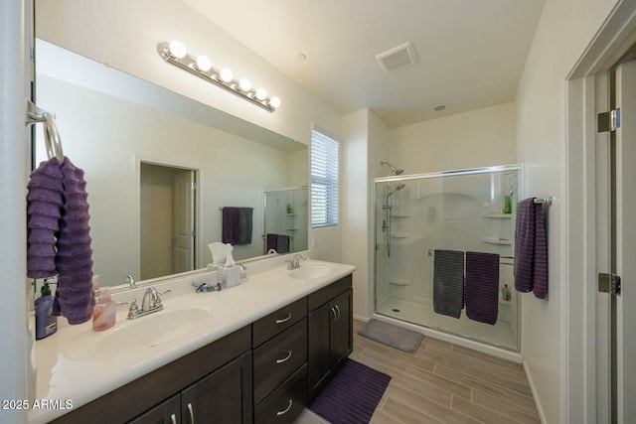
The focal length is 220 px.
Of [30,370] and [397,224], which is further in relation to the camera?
[397,224]

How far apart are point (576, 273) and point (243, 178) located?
1.95 m

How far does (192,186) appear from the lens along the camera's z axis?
1390 mm

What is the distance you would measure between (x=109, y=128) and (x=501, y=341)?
11.2 feet

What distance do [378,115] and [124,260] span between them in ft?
9.49

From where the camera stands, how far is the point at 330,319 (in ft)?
5.39

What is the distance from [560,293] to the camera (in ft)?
3.53

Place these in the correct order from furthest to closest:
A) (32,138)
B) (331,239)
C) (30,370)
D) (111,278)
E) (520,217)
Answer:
(331,239) → (520,217) → (111,278) → (32,138) → (30,370)

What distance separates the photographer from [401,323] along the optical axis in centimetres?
252

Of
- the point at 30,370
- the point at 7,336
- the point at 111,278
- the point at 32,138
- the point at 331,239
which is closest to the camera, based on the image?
the point at 7,336

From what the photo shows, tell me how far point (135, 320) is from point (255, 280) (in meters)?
0.71

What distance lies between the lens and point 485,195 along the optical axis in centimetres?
246

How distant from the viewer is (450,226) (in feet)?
8.62

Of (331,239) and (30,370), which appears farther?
(331,239)

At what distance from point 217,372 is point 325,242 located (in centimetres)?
170

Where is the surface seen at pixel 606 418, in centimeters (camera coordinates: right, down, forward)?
(125, 90, 96)

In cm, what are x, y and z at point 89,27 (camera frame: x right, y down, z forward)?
(-106, -86, 103)

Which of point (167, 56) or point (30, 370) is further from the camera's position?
point (167, 56)

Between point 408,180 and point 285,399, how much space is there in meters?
2.46

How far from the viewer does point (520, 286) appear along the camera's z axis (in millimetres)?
1436

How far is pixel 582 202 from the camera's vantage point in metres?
0.98

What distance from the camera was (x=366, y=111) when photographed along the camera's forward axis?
8.75ft

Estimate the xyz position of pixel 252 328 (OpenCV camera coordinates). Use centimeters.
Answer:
(-31, 56, 106)
